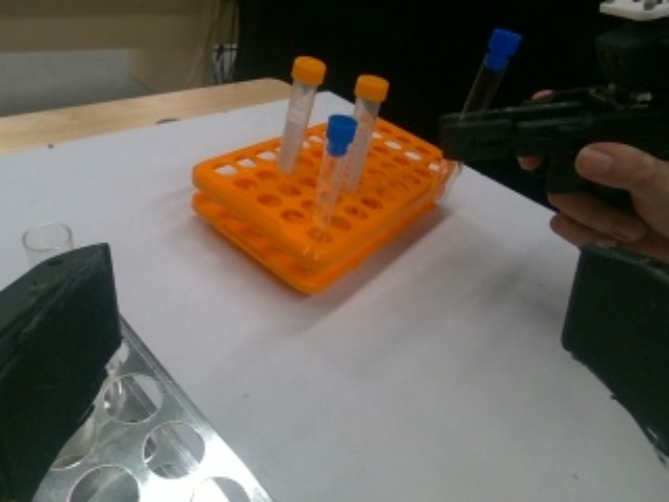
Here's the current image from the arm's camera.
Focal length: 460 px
Tell me the distance from the camera to the spot at pixel 358,436.
[a] 25 centimeters
[b] 37 centimeters
-> a
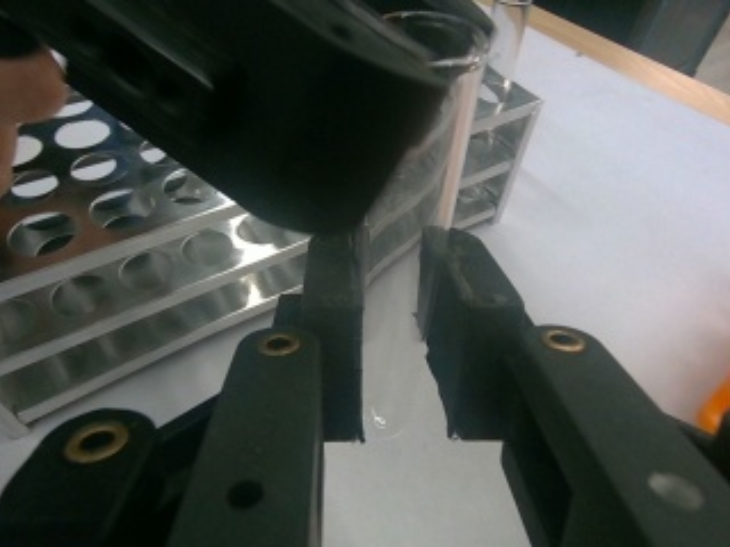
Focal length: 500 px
Tell me the distance from the camera to the spot at pixel 509,87.
[a] 3 centimeters
[b] 12 centimeters
[c] 6 centimeters
[d] 23 centimeters
-> d
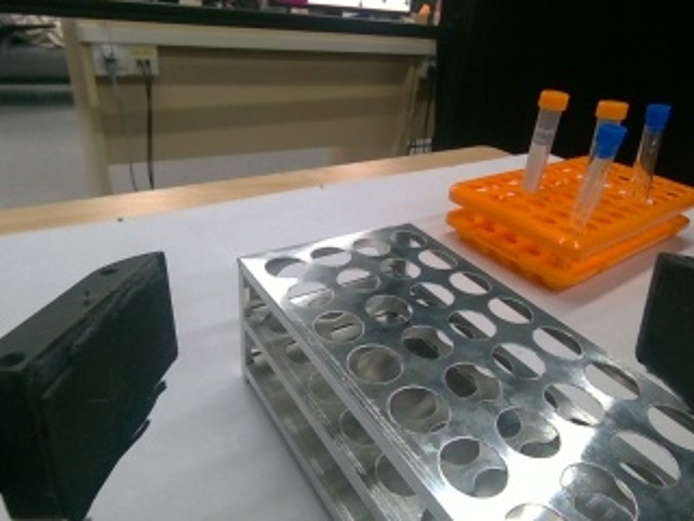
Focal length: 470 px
Tell me the distance from the camera to the spot at pixel 525,126.
[a] 63 centimeters
[b] 142 centimeters
[c] 94 centimeters
[d] 214 centimeters
-> b
